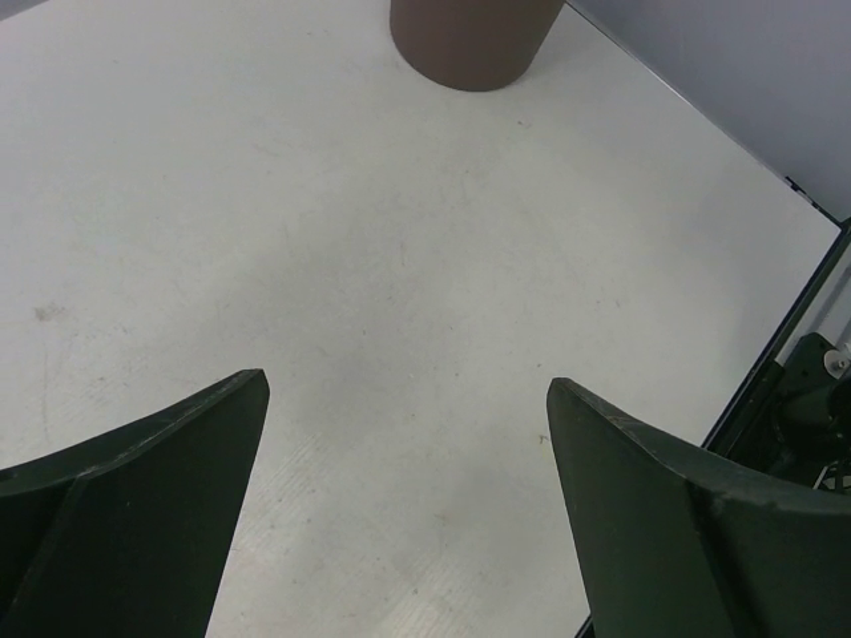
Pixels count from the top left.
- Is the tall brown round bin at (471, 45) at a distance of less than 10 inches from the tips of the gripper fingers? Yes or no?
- no
